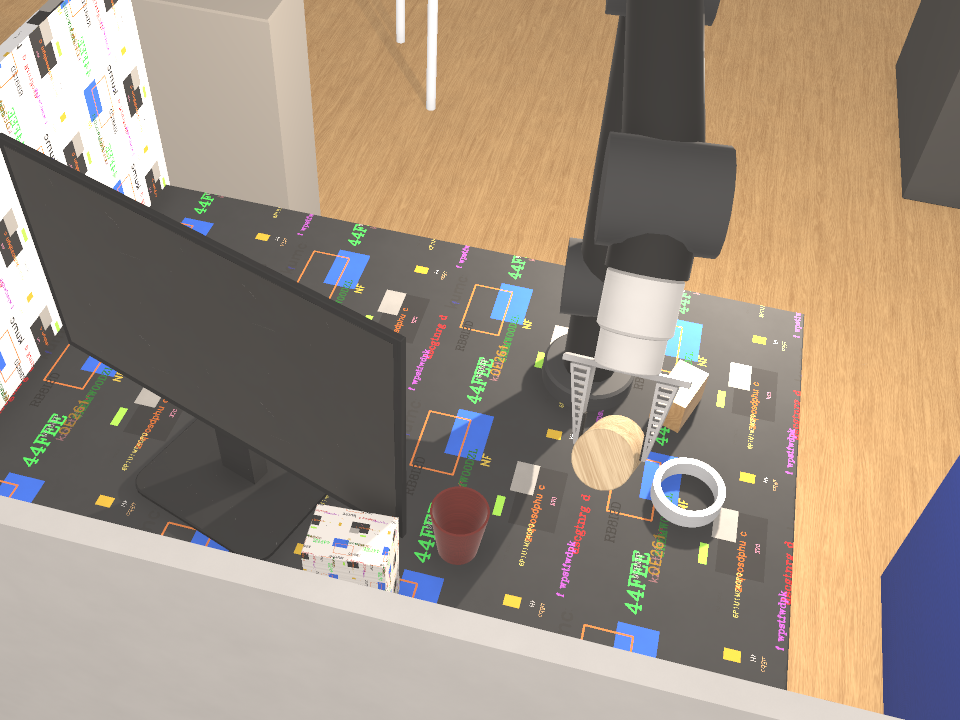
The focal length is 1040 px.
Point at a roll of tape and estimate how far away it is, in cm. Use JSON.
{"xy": [695, 471], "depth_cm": 139.8}
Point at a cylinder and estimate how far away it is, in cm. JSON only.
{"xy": [608, 452], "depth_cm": 94.4}
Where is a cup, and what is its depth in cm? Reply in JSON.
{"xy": [459, 519], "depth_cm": 131.0}
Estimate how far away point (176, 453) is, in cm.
137.5
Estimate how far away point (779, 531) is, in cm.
135.3
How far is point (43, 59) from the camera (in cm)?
134.6
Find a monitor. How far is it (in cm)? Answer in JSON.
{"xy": [222, 362], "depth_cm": 116.4}
